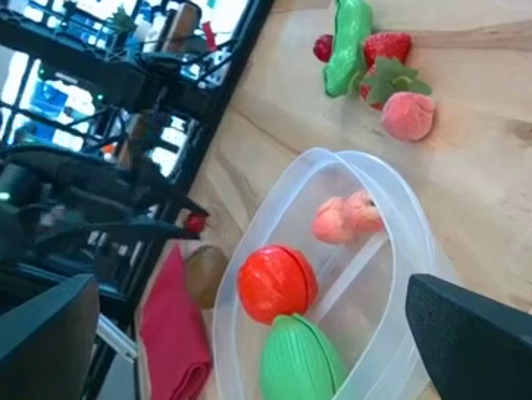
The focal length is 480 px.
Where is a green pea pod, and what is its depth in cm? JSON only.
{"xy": [346, 68], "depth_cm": 36.9}
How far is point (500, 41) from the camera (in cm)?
26.5
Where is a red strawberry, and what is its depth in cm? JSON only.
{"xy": [385, 44], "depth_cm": 33.4}
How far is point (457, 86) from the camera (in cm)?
28.4
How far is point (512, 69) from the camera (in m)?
0.251
